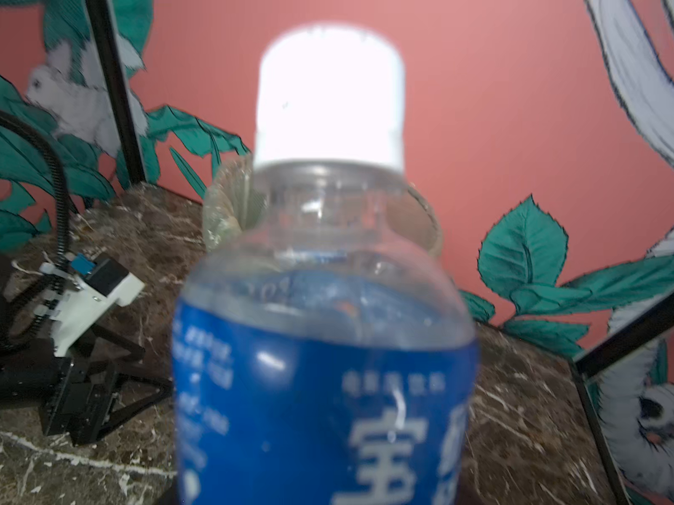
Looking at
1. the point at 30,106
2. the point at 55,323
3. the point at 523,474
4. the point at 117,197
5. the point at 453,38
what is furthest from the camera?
the point at 117,197

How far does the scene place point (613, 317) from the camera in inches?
23.79

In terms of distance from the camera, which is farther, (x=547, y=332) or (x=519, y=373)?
(x=547, y=332)

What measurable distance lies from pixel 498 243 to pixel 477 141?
200 mm

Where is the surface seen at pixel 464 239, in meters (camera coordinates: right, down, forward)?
(0.264, -0.024, 0.618)

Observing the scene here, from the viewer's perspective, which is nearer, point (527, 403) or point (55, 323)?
point (55, 323)

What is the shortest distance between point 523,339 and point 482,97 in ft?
1.695

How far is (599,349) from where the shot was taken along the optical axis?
25.02 inches

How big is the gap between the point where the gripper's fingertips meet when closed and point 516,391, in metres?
0.600

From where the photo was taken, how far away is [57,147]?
1.885ft

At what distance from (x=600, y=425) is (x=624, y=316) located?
0.211m

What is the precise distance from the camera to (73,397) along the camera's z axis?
8.92 inches

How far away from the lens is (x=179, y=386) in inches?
2.73

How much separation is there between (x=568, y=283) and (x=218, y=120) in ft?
2.645

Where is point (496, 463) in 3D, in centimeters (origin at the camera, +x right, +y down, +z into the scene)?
(4.2, 5.2, 7.6)

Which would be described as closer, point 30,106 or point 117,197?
point 30,106

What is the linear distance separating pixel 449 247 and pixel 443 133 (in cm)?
22.4

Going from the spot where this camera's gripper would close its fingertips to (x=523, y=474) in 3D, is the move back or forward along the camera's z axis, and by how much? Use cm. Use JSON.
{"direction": "back", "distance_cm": 2.6}

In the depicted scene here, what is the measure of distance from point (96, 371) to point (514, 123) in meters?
0.677

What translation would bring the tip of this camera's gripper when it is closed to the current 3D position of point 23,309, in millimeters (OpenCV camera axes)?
(-278, -5, 144)

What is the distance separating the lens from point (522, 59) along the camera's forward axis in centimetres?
45.2

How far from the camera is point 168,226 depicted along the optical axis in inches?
25.37

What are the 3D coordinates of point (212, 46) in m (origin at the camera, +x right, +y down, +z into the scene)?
(-0.251, -0.385, 0.561)

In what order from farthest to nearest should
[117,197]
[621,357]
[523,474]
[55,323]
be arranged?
[117,197]
[621,357]
[55,323]
[523,474]

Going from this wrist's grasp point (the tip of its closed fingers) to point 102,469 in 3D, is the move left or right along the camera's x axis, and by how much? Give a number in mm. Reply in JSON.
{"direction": "left", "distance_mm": 47}

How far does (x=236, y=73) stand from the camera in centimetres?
57.5

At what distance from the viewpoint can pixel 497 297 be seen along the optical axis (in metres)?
0.661
